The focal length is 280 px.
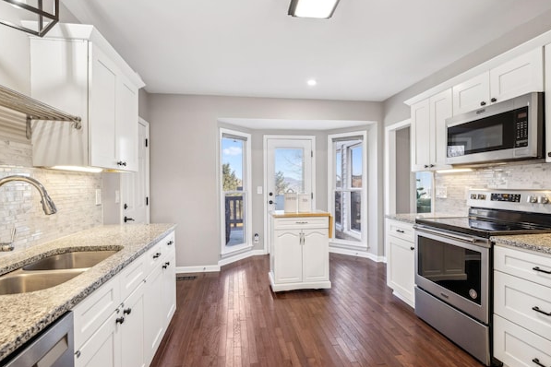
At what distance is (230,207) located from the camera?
4663mm

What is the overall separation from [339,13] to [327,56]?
0.72 m

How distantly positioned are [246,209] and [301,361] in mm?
2987

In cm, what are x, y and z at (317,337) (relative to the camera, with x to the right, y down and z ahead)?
(34, 126, 231)

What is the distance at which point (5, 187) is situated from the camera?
5.01 ft

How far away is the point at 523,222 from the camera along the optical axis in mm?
2209

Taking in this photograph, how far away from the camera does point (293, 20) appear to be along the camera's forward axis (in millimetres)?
2256

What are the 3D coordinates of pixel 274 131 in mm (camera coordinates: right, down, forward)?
(-16, -906, 4920)

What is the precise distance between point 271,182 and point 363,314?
2.73 metres

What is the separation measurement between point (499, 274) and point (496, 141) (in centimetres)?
102

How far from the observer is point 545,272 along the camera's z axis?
62.9 inches

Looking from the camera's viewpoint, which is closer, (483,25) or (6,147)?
(6,147)

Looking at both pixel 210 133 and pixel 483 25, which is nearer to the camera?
pixel 483 25

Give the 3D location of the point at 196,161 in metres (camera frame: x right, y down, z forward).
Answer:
(-1.12, -0.31, 4.00)

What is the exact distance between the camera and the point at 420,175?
4.33m

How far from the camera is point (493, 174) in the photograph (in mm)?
2603

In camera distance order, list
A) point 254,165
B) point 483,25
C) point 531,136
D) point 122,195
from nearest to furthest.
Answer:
point 531,136 < point 483,25 < point 122,195 < point 254,165

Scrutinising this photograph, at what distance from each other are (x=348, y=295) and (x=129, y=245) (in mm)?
2376

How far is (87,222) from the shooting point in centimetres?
235

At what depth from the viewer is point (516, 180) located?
7.77ft

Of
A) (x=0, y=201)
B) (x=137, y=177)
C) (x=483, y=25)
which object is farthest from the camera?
(x=137, y=177)

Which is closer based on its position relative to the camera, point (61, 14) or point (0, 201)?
point (0, 201)

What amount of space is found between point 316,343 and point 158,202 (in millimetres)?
2770
